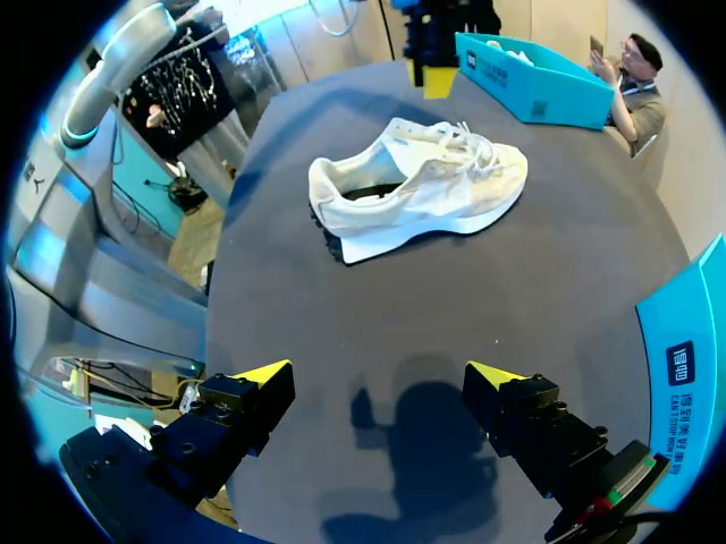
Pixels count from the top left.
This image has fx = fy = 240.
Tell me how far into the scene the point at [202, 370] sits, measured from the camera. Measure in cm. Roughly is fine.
62 centimetres.
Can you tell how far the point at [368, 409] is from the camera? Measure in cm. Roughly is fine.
23 centimetres.
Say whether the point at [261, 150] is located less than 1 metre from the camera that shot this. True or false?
True.
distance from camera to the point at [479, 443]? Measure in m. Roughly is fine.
0.19 metres.
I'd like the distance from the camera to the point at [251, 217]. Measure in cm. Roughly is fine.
38 centimetres.
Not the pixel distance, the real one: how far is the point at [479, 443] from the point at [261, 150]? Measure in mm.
692 millimetres.
